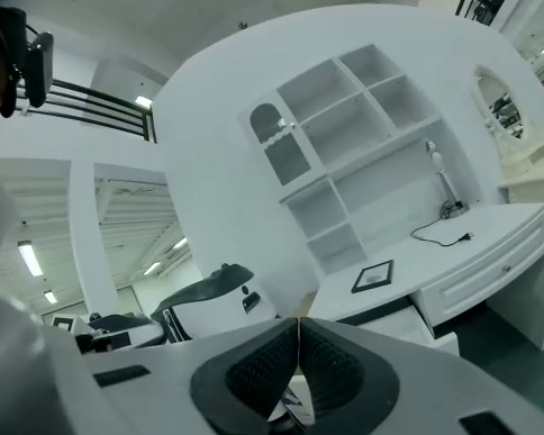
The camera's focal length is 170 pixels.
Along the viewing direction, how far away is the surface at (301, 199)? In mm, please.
1015
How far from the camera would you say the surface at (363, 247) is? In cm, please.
73.3
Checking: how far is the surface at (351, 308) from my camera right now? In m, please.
0.448
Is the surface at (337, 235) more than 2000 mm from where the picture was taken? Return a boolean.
False
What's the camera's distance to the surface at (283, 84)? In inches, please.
35.9
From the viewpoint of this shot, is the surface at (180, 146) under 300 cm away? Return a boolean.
True
